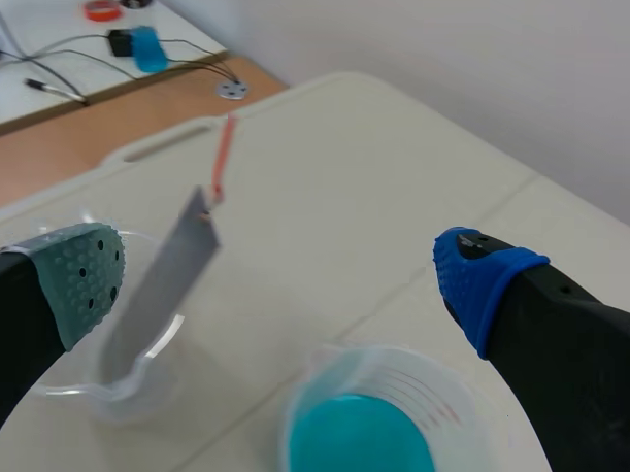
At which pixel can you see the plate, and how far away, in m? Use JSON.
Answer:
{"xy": [171, 270], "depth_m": 0.206}

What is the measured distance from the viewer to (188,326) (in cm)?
28.8

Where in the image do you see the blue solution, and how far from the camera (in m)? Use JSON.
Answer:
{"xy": [364, 440], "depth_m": 0.230}

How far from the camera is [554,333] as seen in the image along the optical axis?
0.251 ft

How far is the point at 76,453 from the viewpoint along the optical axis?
232 mm

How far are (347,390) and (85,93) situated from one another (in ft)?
2.71

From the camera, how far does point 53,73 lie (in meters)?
0.80

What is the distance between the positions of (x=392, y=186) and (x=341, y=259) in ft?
0.34

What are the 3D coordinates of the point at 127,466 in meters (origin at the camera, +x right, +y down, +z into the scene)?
(-0.107, 0.132, 0.229)

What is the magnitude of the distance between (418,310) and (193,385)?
0.17 m

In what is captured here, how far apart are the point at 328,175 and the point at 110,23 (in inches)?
35.70

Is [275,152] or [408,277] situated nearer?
[408,277]

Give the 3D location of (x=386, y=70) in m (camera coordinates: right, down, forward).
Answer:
(0.117, -0.274, 0.661)

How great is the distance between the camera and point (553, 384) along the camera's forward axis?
7.8 cm

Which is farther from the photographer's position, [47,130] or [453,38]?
[47,130]

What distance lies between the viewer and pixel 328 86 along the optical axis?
0.49 meters

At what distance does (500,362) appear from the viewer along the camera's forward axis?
3.74 inches

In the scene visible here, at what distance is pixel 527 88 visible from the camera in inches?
20.06

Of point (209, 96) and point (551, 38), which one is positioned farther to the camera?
point (209, 96)
